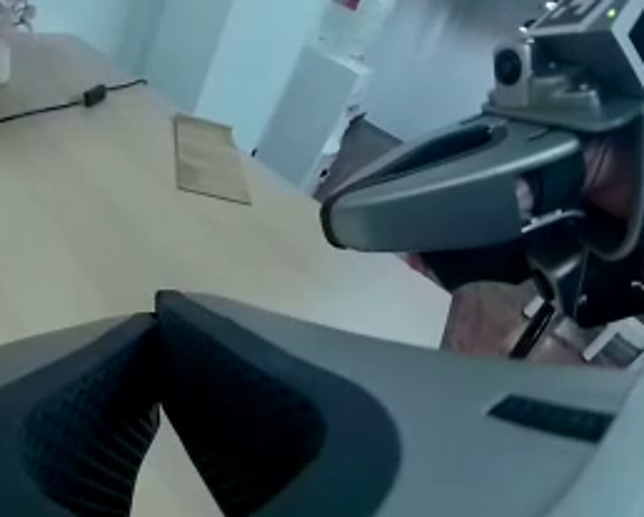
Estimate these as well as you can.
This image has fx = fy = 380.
**What's the depth of pixel <315, 61> in this frame? (Unit: millimetres) A rough figure will do. Answer in JSON.**
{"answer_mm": 1488}

**Give me the range from the camera to pixel <268, 181>. (Unit: millimetres) A rough figure will do. Answer in JSON.**
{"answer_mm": 607}

**Compute the norm of the vector from pixel <315, 61> to pixel <463, 91>. (Unit: millimetres) A rough figure will do. Answer in JSON.**
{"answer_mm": 3606}

